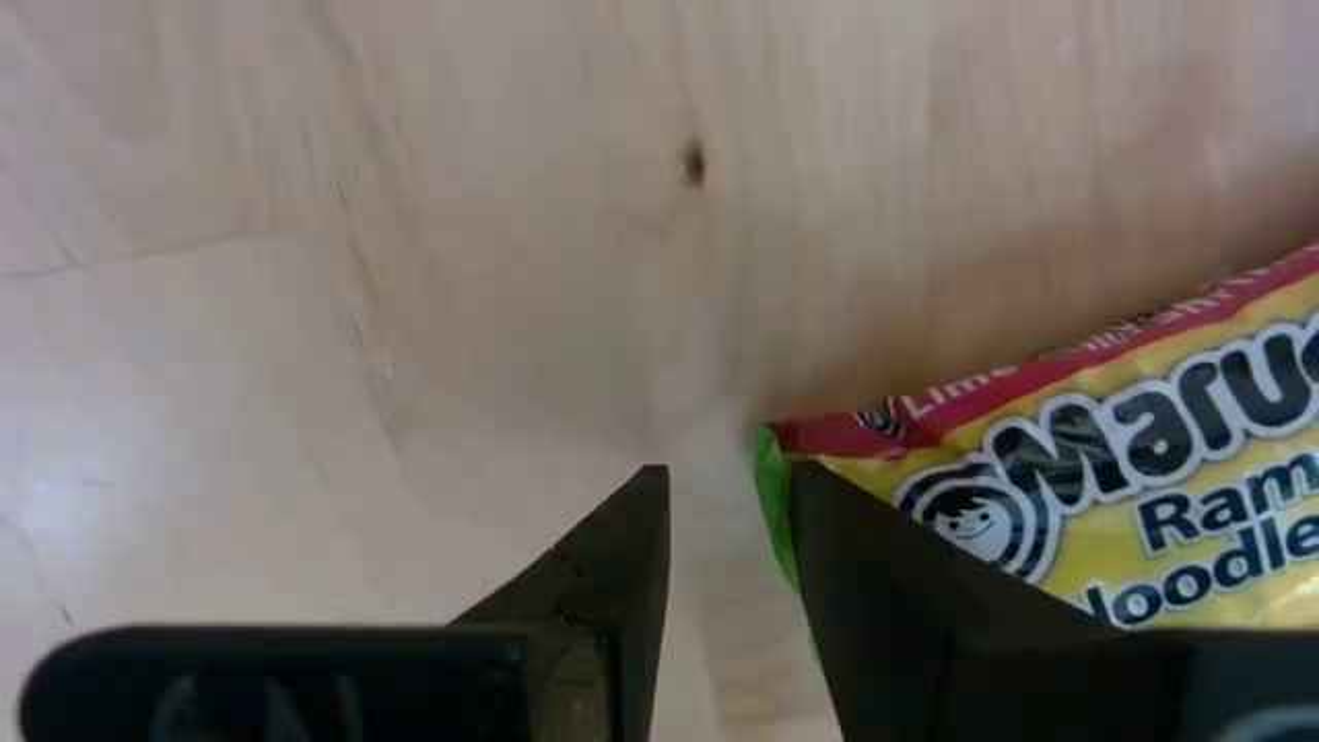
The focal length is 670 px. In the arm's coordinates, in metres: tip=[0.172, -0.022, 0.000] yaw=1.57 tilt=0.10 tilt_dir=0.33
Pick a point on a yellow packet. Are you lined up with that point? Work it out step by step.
Yellow packet: at (1072, 516)
Spot straight below the gripper: (720, 457)
Error right in the image ≈ 0.049 m
Error up in the image ≈ 0.004 m
Image right, in the arm's axes = (cos(yaw), sin(yaw)) = (cos(1.57), sin(1.57)) = (0.001, 1.000)
Image up, in the arm's axes = (-sin(yaw), cos(yaw)) = (-1.000, 0.001)
Move = error right * image right + error up * image up = 0.049 * (0.001, 1.000) + 0.004 * (-1.000, 0.001) = (-0.004, 0.049) m
Target = tip + move = (0.172, -0.022) + (-0.004, 0.049) = (0.168, 0.027) m
Length of the move = sqrt((-0.004)^2 + 0.049^2) = 0.049 m
Lined up (within 0.02 m)? 0.049 >= 0.02, so no
